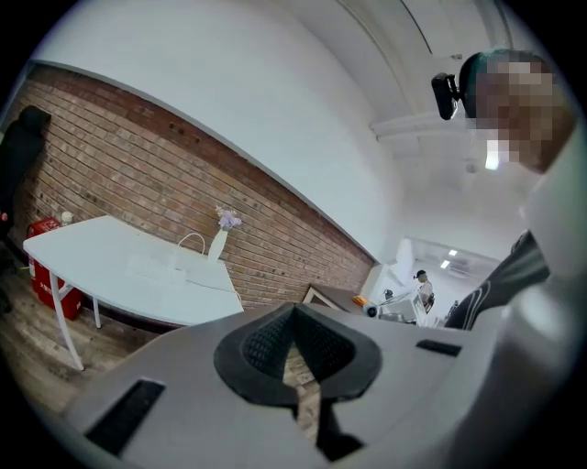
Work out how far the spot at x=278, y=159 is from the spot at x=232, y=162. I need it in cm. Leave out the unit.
30.3
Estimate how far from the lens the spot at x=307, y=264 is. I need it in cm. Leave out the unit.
139.3
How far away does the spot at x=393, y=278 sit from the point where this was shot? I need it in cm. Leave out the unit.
347.6
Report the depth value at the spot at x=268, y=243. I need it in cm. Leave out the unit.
108.5
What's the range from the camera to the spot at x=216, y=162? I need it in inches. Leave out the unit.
29.6
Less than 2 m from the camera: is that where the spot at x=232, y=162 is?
yes
